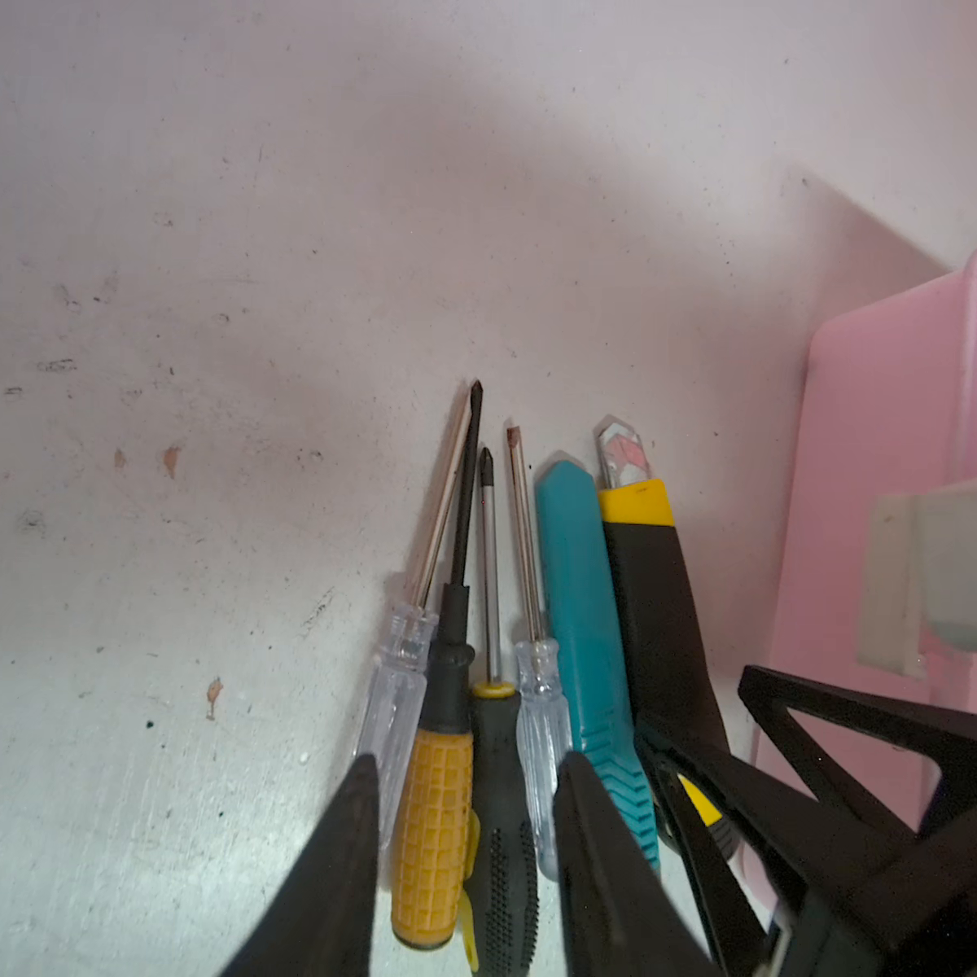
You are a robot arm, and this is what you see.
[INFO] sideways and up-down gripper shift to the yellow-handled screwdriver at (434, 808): Left by 0.7 cm; down by 6.5 cm.
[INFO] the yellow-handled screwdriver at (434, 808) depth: 16.0 cm.
